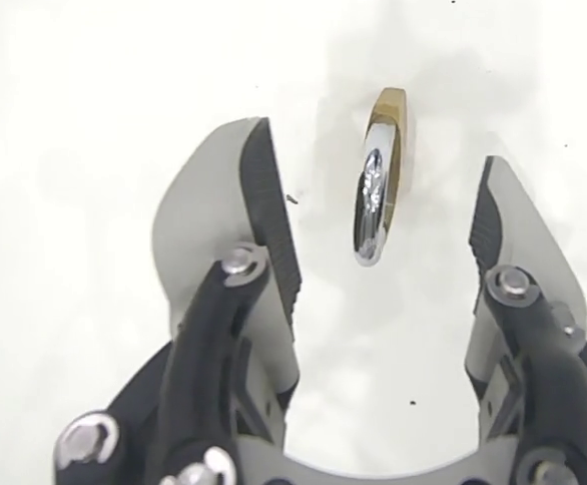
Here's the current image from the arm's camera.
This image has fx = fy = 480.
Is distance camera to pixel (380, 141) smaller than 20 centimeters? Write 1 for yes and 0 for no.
1
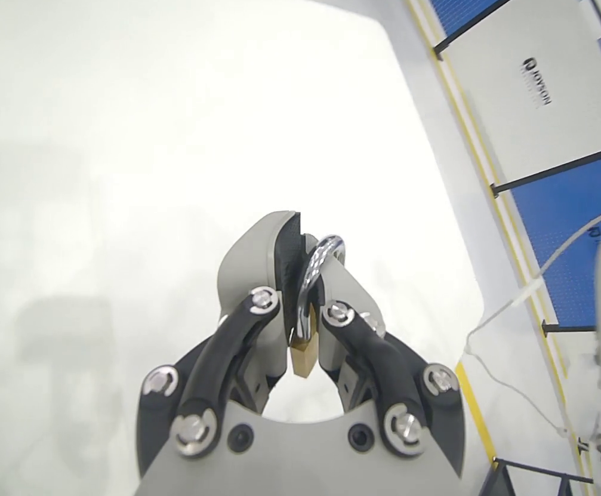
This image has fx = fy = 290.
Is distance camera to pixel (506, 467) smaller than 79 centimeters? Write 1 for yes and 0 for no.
0
